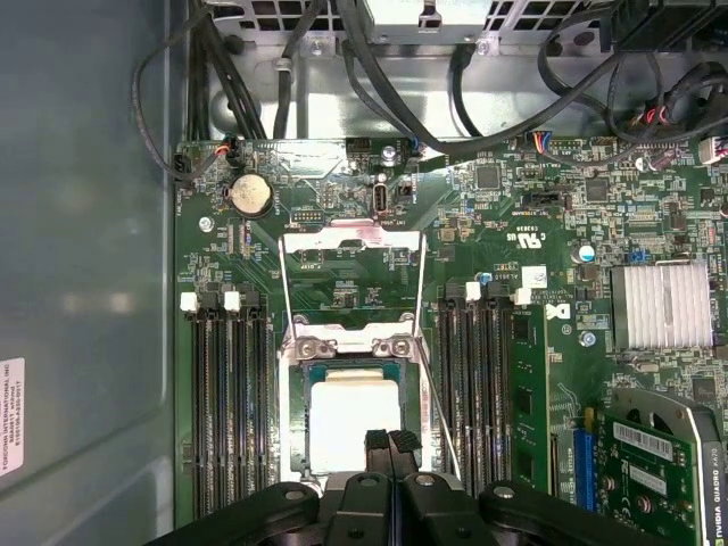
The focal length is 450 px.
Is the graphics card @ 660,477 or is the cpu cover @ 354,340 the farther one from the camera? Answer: the cpu cover
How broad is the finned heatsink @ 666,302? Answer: 44mm
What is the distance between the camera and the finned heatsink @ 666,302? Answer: 225mm
